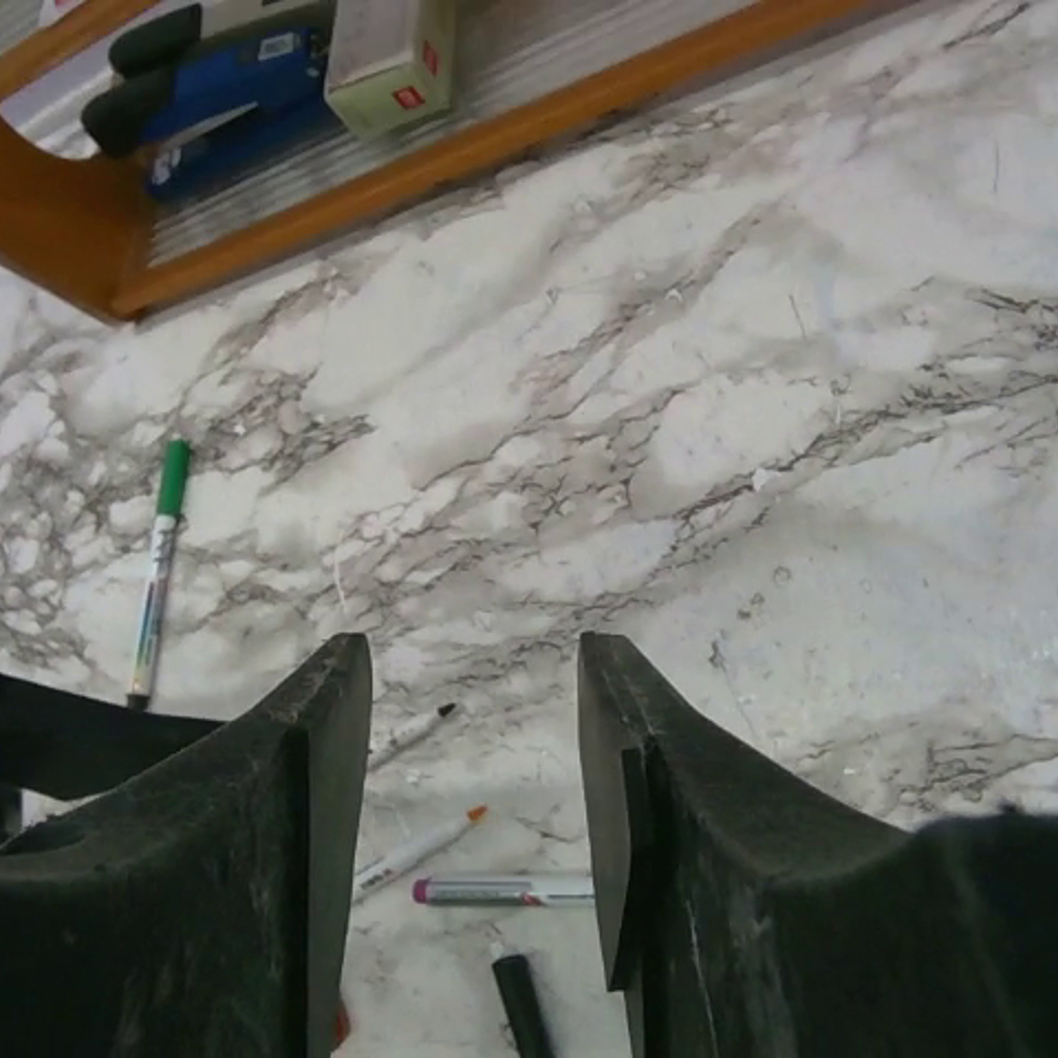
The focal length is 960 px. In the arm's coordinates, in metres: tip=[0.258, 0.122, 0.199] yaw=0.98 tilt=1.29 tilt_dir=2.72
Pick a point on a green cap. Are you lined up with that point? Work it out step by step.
Green cap: pixel (179, 446)
Where the gripper would land if lowered vertically: (798, 775)
Offset right in the image ≈ -0.301 m
Offset up in the image ≈ 0.189 m
Image right, in the arm's axes = (cos(yaw), sin(yaw)) = (cos(0.98), sin(0.98)) = (0.557, 0.830)
Image up, in the arm's axes = (-sin(yaw), cos(yaw)) = (-0.830, 0.557)
Move = offset right * image right + offset up * image up = -0.301 * (0.557, 0.830) + 0.189 * (-0.830, 0.557) = (-0.325, -0.145) m
Target = tip + move = (0.258, 0.122) + (-0.325, -0.145) = (-0.067, -0.023) m
Length of the move = sqrt((-0.325)^2 + (-0.145)^2) = 0.356 m
Lined up (within 0.02 m)? 0.356 >= 0.02, so no
